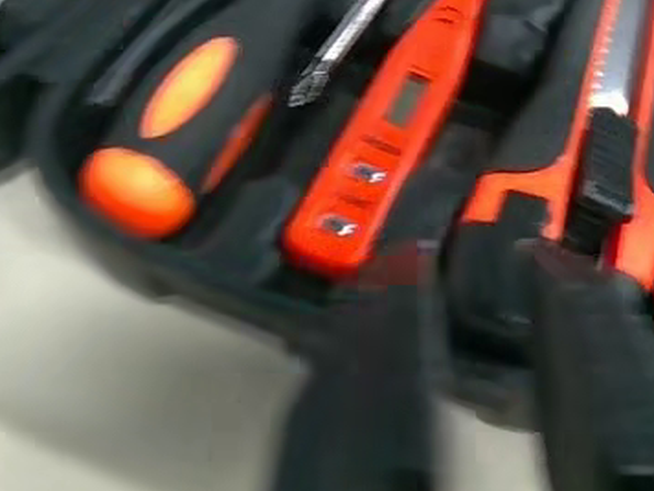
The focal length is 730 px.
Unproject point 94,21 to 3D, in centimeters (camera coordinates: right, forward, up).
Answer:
(-4.6, 14.9, 4.5)

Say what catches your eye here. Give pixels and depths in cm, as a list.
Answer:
- orange-black utility knife [620, 98]: 14.4 cm
- small red screwdriver [390, 116]: 15.0 cm

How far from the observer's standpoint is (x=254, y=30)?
15.5cm

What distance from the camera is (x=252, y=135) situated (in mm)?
150

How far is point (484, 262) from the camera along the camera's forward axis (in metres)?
0.12

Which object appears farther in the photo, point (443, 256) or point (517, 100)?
point (517, 100)

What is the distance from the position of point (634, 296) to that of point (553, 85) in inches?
1.96

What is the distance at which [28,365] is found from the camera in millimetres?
132

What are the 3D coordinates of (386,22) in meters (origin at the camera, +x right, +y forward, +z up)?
(0.014, 0.168, 0.052)

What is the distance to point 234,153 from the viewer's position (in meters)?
0.15

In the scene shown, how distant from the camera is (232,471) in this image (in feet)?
0.41

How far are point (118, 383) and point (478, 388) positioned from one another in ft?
0.21

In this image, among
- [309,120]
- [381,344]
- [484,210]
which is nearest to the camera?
[381,344]

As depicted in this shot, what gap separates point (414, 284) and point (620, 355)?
2.6 cm

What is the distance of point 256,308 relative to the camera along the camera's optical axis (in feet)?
0.40

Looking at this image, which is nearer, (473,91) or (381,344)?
(381,344)

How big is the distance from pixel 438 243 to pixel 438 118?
32 millimetres

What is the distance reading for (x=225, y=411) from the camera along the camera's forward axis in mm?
130
